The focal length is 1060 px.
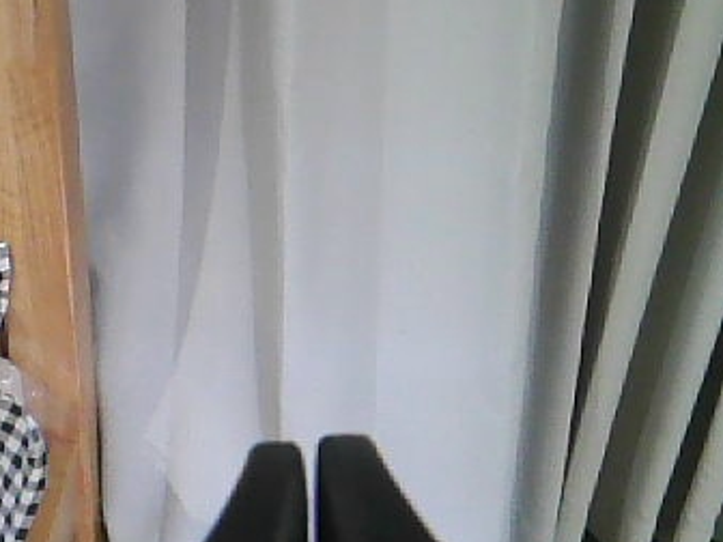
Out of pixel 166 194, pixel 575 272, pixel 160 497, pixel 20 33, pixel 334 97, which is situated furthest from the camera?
pixel 575 272

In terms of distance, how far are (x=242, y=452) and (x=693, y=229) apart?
0.528 m

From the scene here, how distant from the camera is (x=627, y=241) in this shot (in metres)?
1.088

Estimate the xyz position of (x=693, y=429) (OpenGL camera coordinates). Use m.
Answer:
(0.380, -0.181, -1.260)

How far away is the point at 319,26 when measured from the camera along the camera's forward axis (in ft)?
2.779

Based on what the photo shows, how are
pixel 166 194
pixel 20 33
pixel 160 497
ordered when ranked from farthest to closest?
1. pixel 160 497
2. pixel 166 194
3. pixel 20 33

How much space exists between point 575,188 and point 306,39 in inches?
13.68

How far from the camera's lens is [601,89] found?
1003 mm

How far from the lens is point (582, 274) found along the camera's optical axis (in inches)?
43.25

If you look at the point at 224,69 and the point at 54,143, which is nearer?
the point at 54,143

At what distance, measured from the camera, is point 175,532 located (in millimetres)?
1016

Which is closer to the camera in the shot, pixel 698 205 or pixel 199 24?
pixel 199 24

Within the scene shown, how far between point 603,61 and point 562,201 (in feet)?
0.486

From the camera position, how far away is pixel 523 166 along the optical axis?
935 mm

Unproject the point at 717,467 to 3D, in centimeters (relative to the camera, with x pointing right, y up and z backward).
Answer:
(40.2, -22.3, -124.8)

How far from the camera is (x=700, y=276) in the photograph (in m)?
1.141

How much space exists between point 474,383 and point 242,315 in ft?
0.755

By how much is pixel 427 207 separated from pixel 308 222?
0.368 ft

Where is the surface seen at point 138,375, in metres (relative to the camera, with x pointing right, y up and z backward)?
(-0.208, -0.098, -0.992)

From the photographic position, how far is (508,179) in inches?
36.96

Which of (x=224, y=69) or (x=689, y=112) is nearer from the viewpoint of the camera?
(x=224, y=69)

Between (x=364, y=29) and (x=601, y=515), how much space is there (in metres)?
0.758

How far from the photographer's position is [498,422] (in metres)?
1.033
